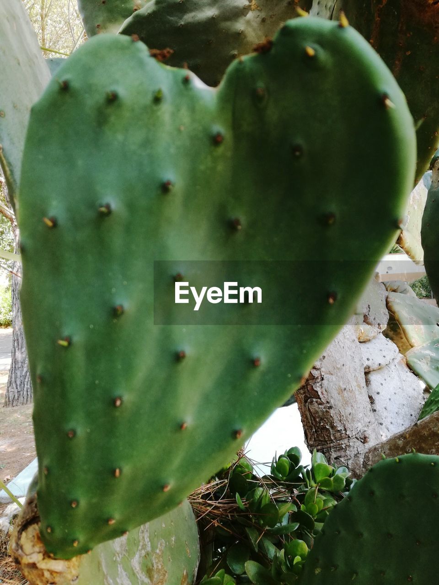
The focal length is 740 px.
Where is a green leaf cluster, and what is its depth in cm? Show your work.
Location: (268, 518)
Opposite edges: (201, 581), (329, 464)
Apparent size = √((329 − 201)² + (581 − 464)²) = 173 px
Physical size ≈ 18.0 cm
Depth = focal length × physical size / apparent size = 740 × 18.0 / 173 = 77.0 cm
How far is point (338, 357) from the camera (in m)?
1.044
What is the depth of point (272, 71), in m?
0.487
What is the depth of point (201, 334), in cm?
50.2
